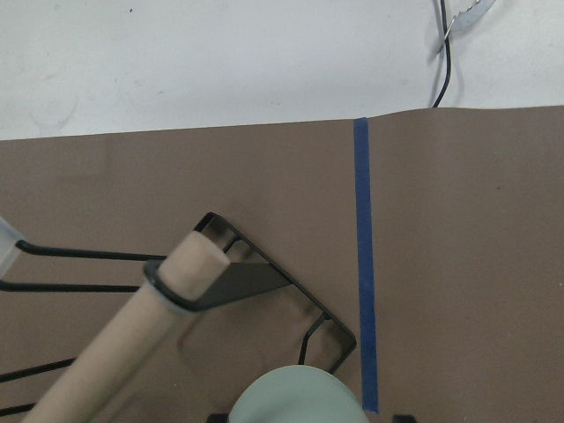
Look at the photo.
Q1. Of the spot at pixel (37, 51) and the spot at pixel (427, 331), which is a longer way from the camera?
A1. the spot at pixel (37, 51)

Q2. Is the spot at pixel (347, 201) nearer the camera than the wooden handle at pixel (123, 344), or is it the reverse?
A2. the wooden handle at pixel (123, 344)

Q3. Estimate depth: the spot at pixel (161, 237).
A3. 30.1 centimeters

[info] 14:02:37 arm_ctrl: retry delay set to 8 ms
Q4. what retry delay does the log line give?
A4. the retry delay is 8 ms.

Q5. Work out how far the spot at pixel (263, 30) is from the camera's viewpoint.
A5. 42.4 centimeters

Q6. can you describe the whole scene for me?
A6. brown paper covers most of a white surface, with a strip of blue tape running down it right of centre. on the left, a pale wooden rod sits by a black metal frame and some black wire-like bars, and a pale green rounded shape pokes in at the bottom. up at the top right there's a black cord and a jagged-edged piece of metal.

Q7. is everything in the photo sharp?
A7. not quite, the wooden rod looks a bit blurry.

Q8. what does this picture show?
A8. it's a close view of a round wooden rod and a black metal frame over brown paper, with a strip of blue tape and a pale green rounded shape at the bottom edge.

